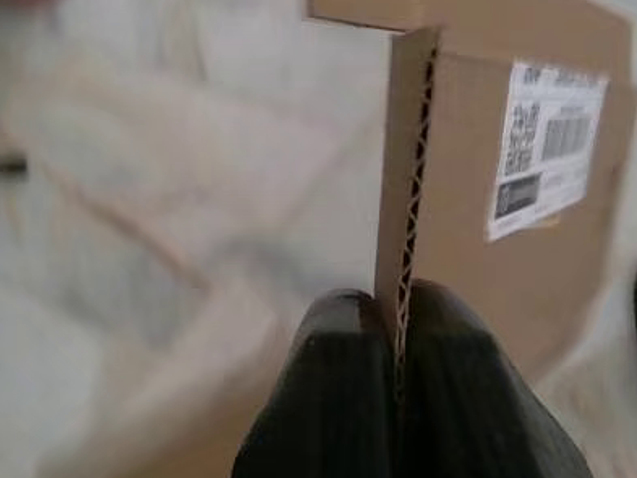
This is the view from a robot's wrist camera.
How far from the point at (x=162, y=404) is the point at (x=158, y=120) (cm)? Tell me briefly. approx 35.7 cm
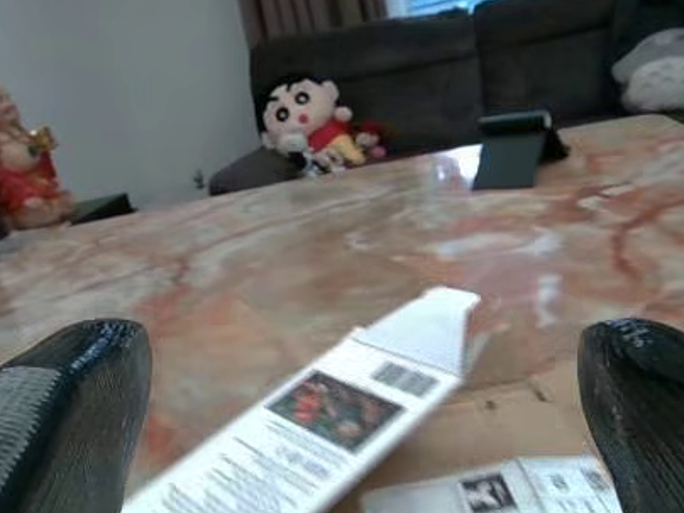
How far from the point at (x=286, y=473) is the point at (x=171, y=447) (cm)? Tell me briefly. approx 14.2 cm
